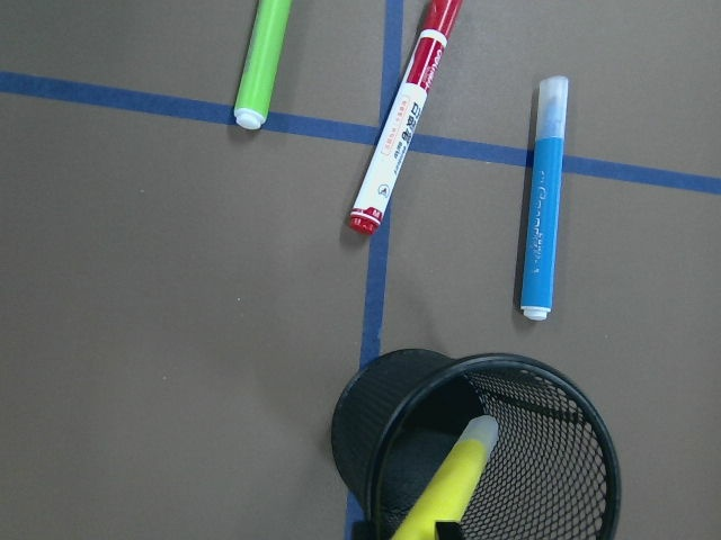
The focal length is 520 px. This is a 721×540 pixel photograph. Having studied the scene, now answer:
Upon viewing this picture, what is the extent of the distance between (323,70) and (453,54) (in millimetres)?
74

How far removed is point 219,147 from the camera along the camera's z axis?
0.848 feet

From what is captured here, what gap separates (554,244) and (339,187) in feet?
0.388

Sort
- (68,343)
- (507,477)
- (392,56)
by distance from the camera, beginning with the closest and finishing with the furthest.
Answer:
(68,343) < (507,477) < (392,56)

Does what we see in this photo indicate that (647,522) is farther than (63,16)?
Yes

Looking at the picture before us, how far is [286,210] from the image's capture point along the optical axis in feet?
0.859

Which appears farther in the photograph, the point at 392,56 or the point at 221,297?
the point at 392,56

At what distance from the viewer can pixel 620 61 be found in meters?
0.307

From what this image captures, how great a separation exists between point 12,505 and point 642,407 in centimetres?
31.8

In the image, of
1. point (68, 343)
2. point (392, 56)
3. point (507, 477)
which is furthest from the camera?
point (392, 56)

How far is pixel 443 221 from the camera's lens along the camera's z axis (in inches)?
10.92

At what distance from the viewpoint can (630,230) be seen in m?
0.298

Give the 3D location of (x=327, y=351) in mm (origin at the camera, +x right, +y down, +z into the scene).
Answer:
(-17, 42, 259)

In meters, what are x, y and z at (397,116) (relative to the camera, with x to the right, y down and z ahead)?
(0.019, -0.078, 0.266)

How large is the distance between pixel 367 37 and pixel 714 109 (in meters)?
0.218

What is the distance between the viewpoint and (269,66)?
259 mm

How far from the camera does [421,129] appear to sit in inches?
11.03

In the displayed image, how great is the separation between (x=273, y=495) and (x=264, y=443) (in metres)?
0.025

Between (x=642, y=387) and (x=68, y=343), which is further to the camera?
(x=642, y=387)

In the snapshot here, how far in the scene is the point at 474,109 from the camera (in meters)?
0.287

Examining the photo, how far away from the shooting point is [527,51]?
0.296 meters

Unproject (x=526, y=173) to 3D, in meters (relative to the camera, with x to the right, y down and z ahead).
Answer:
(0.092, -0.052, 0.289)

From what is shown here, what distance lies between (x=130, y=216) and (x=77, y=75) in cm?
7.3
